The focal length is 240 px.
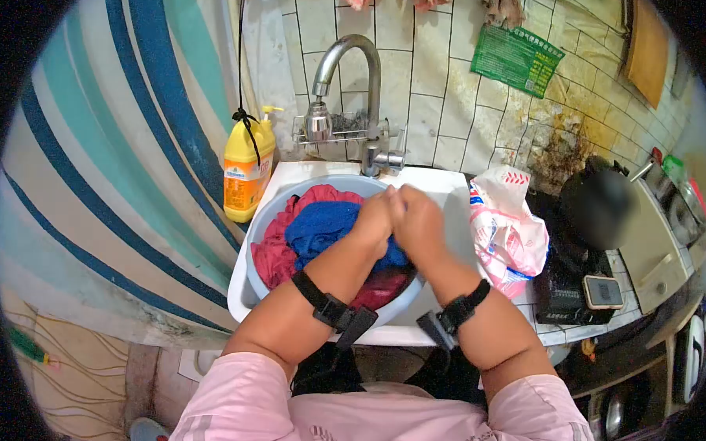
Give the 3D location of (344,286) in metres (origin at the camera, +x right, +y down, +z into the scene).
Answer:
(-0.011, 0.086, 0.307)

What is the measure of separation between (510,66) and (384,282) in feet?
1.707

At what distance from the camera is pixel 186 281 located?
363mm

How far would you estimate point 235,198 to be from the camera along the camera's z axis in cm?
45.9

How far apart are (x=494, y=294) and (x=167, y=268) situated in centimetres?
51.8

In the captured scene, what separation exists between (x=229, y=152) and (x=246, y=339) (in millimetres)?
339

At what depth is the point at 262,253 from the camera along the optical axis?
0.394m

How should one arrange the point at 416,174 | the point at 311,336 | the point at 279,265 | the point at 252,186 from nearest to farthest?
the point at 311,336, the point at 279,265, the point at 252,186, the point at 416,174

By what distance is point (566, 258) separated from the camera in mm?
400

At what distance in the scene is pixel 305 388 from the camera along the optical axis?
458 millimetres

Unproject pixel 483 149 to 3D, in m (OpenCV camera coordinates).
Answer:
(0.320, -0.180, 0.518)

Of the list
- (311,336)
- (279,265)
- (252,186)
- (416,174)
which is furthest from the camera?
(416,174)

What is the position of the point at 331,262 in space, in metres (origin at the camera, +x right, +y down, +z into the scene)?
(-0.027, 0.055, 0.309)

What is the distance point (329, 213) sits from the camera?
462 millimetres

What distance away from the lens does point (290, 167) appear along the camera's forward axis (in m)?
0.593

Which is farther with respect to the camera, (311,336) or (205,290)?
(205,290)

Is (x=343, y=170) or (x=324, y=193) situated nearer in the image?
(x=324, y=193)

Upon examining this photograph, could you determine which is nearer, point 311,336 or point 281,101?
point 311,336

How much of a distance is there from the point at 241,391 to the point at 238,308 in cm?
21.4

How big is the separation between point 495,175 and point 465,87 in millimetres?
202

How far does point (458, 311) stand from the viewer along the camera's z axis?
0.297 m

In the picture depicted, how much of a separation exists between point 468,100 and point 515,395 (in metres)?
0.537

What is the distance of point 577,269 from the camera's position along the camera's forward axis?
36.4 centimetres
